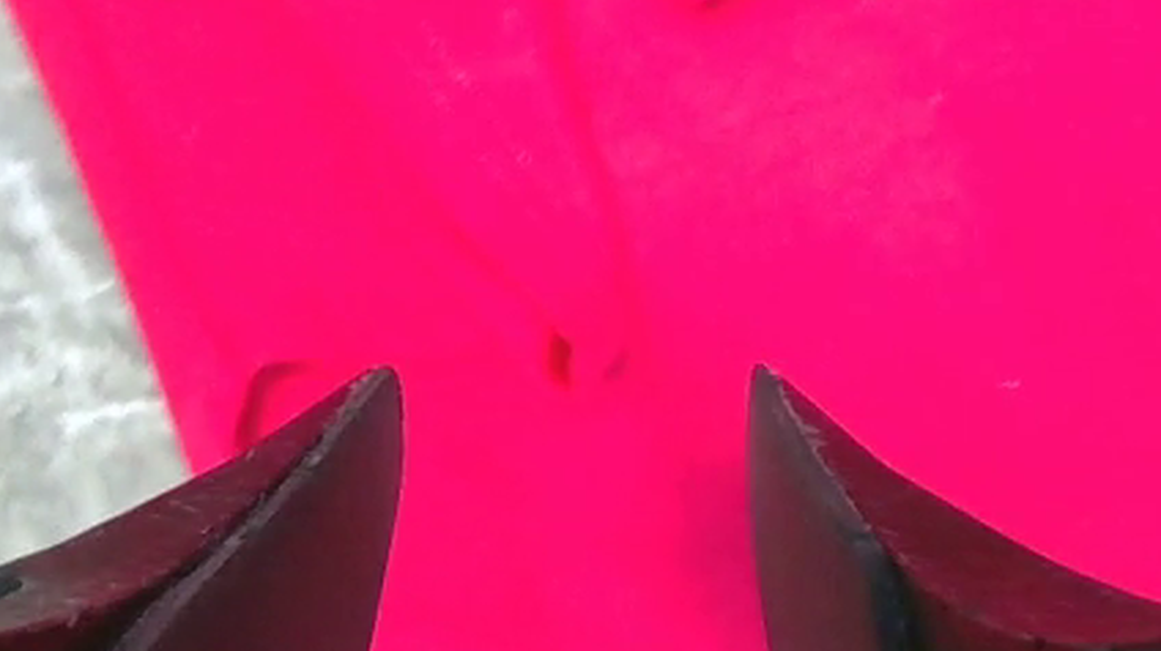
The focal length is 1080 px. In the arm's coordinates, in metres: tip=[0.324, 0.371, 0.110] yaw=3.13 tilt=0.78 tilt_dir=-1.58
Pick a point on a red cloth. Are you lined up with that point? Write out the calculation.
Red cloth: at (570, 17)
Where the gripper would land if lowered vertically: (588, 325)
Error right in the image ≈ -0.005 m
Error up in the image ≈ 0.063 m
Image right, in the arm's axes = (cos(yaw), sin(yaw)) = (cos(3.13), sin(3.13)) = (-1.000, 0.012)
Image up, in the arm's axes = (-sin(yaw), cos(yaw)) = (-0.012, -1.000)
Move = error right × image right + error up × image up = -0.005 × (-1.000, 0.012) + 0.063 × (-0.012, -1.000) = (0.004, -0.063) m
Target = tip + move = (0.324, 0.371) + (0.004, -0.063) = (0.328, 0.308) m
Distance to move = √(0.004² + (-0.063)²) = 0.063 m
Lined up (within 0.02 m)? 0.063 ≥ 0.02, so no
